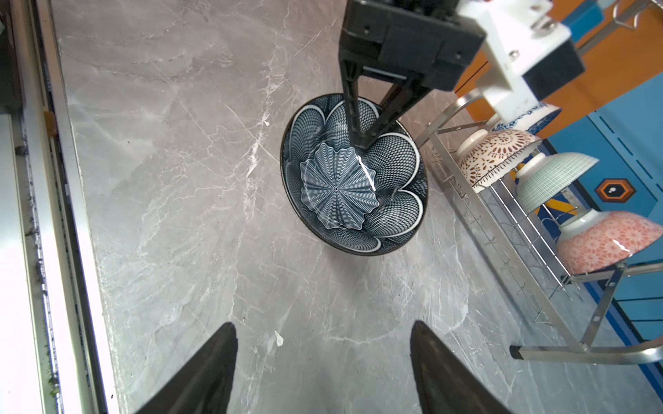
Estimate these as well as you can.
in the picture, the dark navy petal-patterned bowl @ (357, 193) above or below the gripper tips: above
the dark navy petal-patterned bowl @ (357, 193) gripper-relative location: 2.8 centimeters right, then 0.3 centimeters up, then 12.4 centimeters forward
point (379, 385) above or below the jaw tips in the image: below
